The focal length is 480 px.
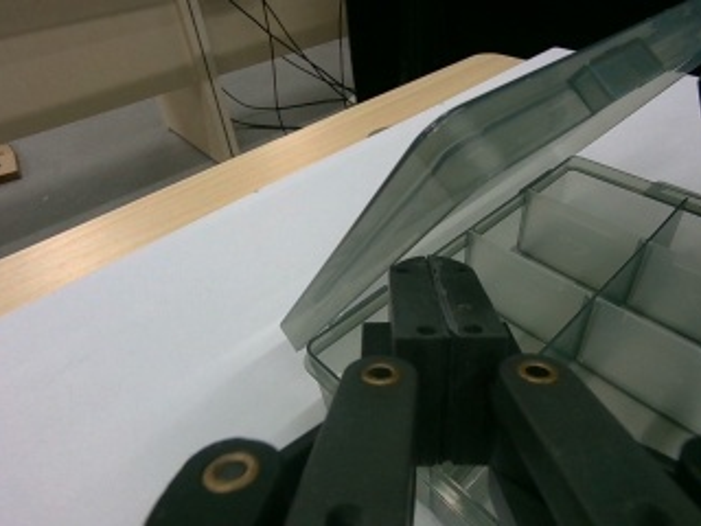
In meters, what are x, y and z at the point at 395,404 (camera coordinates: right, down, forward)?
(0.006, 0.019, 0.065)

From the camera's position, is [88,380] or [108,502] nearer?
[108,502]

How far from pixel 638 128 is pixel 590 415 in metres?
0.394

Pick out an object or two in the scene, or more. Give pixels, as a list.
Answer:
- box [669, 318]
- tilted lid [518, 154]

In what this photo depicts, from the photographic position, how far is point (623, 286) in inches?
8.09

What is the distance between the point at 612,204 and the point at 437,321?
0.677ft

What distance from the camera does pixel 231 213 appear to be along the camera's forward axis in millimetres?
330

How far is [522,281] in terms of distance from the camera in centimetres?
20.8

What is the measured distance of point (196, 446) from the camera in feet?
0.659

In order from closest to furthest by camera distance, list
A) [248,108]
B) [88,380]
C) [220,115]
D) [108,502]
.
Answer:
[108,502]
[88,380]
[220,115]
[248,108]

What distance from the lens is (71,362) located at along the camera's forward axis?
24.3cm

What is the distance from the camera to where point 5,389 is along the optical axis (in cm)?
23.5

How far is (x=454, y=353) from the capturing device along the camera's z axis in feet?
0.251

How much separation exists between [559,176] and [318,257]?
145 mm

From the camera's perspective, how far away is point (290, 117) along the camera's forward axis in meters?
1.973

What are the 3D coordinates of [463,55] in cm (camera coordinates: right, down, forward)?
(29.4, -53.7, 120.6)

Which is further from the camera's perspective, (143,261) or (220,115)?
(220,115)

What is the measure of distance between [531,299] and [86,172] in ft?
6.586
